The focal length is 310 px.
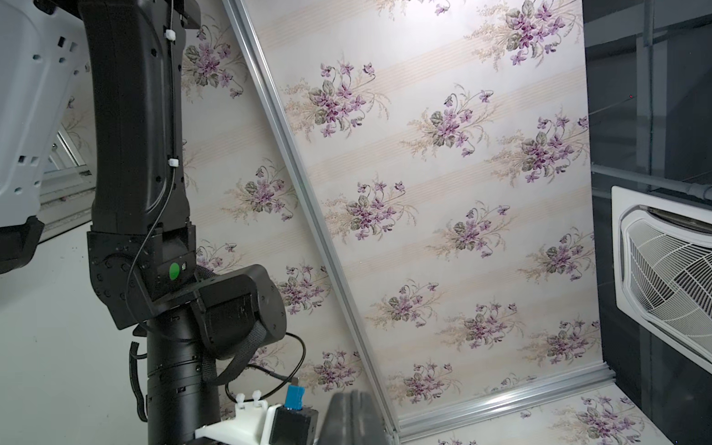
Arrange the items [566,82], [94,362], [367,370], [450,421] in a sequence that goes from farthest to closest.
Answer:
[450,421]
[367,370]
[566,82]
[94,362]

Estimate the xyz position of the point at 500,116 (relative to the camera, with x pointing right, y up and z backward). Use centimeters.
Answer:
(26.8, 18.2, -58.7)

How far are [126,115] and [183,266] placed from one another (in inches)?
5.04

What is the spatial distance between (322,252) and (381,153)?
0.219m

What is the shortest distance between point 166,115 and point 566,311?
33.47 inches

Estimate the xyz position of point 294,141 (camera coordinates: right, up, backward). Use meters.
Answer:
(-0.114, 0.138, -0.570)

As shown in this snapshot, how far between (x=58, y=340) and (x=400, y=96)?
25.69 inches

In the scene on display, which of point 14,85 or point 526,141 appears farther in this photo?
point 526,141

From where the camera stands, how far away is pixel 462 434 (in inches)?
29.84

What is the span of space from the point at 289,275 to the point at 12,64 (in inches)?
20.10

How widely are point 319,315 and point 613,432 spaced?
680 mm

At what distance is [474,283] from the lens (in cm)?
69.5

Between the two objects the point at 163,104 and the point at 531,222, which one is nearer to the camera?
the point at 163,104

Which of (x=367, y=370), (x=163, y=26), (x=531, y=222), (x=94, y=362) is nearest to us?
(x=163, y=26)

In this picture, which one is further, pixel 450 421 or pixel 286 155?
pixel 450 421

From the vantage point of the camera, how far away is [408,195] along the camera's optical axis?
2.057 ft

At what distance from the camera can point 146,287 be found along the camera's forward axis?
0.246m

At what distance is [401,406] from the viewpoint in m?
0.796

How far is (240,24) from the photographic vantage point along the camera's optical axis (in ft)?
1.636

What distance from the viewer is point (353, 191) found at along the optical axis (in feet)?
2.031

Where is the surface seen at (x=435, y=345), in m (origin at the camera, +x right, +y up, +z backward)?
(0.192, -0.281, -0.743)

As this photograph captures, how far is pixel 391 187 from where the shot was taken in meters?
0.620

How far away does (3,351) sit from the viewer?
14.38 inches
